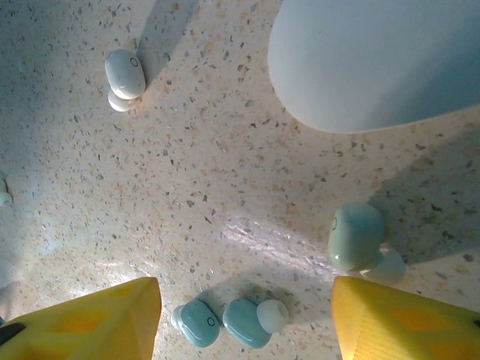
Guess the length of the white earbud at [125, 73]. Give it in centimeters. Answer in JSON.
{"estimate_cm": 2.6}
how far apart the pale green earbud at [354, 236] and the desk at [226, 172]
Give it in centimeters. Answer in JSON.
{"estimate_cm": 5.7}
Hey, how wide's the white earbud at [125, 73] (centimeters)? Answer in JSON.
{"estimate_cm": 1.6}
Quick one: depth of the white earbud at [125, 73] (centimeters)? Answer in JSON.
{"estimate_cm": 12.7}
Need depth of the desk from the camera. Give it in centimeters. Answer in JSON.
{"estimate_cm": 12.1}
